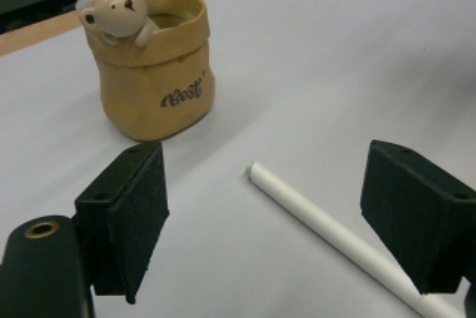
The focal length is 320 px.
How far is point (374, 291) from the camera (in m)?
0.165
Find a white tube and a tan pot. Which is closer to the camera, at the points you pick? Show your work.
White tube: pixel (436, 309), depth ≈ 15.1 cm
Tan pot: pixel (156, 78), depth ≈ 20.2 cm
Comparison: 15.1 < 20.2
Closer to the camera: white tube
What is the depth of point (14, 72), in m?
0.303
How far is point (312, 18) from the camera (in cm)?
37.4
